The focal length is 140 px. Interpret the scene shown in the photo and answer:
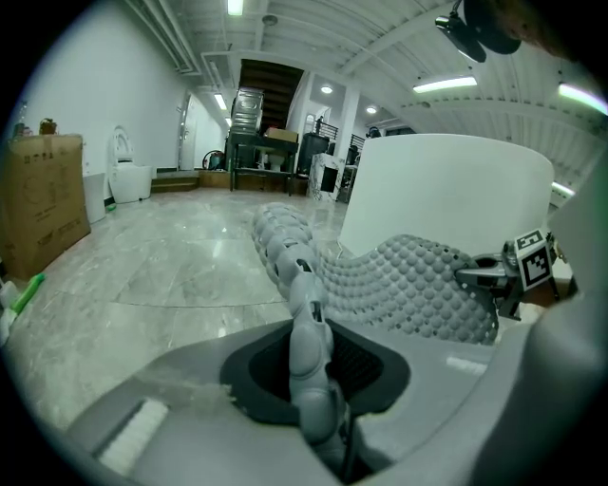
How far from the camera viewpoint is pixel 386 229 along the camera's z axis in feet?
1.70

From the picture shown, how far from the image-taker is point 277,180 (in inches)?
99.87

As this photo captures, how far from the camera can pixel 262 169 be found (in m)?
2.20

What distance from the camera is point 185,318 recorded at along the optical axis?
0.25 metres

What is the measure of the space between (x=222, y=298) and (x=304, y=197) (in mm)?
2273

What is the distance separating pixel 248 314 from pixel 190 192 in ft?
7.21

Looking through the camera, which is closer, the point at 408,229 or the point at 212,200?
the point at 408,229

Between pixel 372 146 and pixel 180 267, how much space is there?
2.977 ft

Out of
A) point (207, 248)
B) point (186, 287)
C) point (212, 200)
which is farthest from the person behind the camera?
point (212, 200)

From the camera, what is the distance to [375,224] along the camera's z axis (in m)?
0.57

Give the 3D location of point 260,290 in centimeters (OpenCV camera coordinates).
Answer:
(-12.5, 12.8, 38.1)

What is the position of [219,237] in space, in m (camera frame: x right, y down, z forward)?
(-0.399, -0.035, 0.612)

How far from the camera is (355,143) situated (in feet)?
22.59

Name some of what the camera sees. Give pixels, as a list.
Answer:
- cardboard box (43, 195)

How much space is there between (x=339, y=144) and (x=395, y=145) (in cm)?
260.3

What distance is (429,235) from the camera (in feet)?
1.17

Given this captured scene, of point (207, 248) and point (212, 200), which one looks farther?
point (212, 200)

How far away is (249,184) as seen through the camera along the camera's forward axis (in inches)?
93.47
